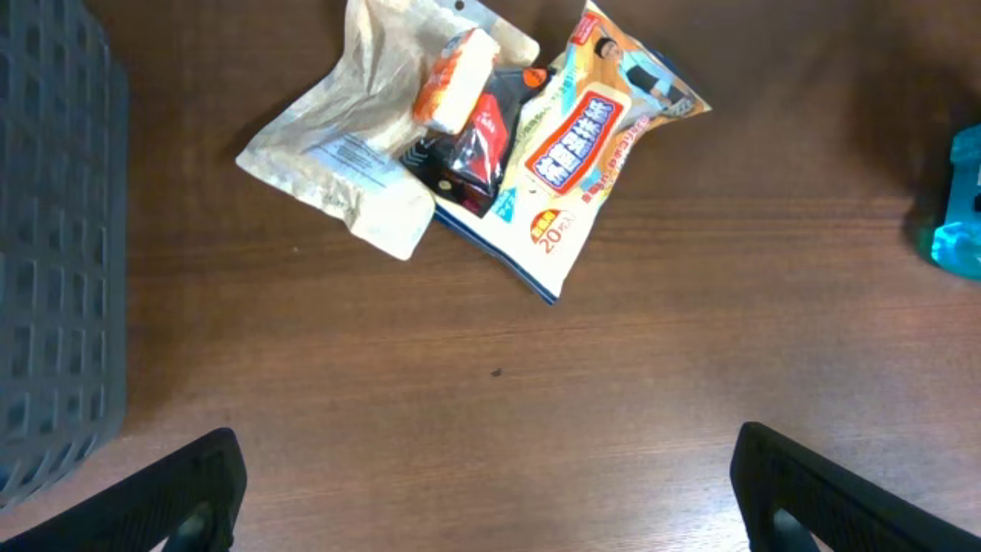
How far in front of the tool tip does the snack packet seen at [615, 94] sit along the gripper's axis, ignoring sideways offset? 13.3 inches.
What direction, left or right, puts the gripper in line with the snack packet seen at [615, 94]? Right.
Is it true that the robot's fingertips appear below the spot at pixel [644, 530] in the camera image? No.
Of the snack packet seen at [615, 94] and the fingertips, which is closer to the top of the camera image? The snack packet seen at [615, 94].
